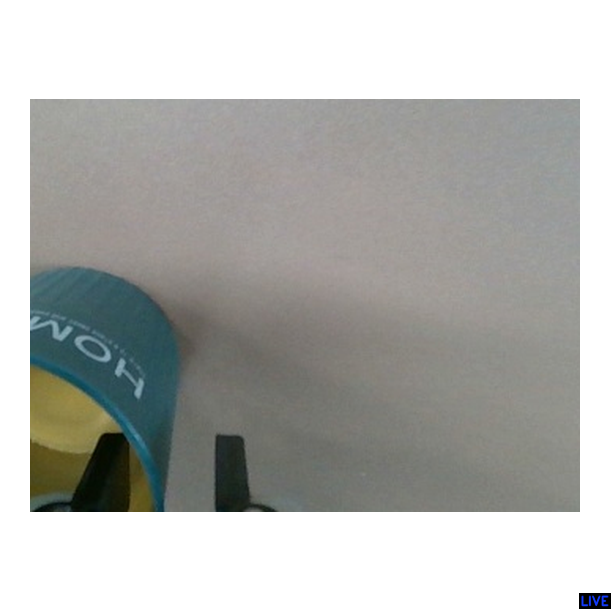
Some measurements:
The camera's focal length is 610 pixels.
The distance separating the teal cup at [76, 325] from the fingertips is 0.048 meters.
